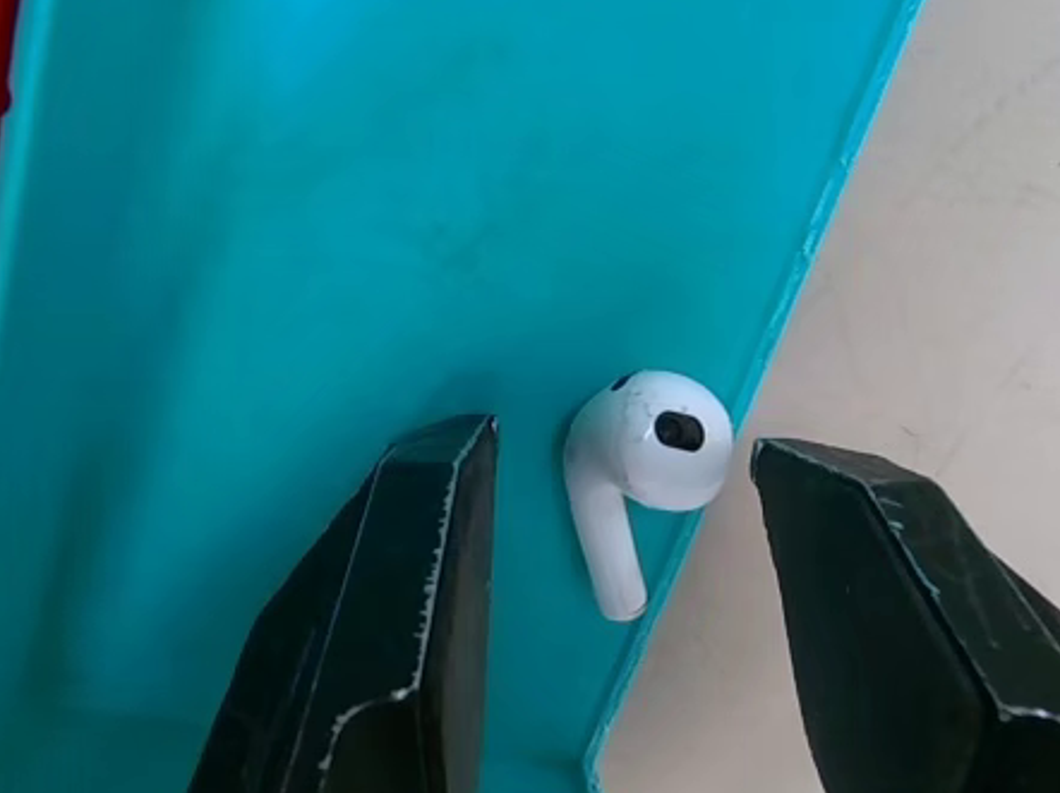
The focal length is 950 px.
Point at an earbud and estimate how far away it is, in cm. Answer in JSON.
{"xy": [639, 461], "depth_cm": 10.0}
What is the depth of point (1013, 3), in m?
0.10
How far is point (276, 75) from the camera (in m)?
0.10
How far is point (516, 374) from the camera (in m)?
0.11
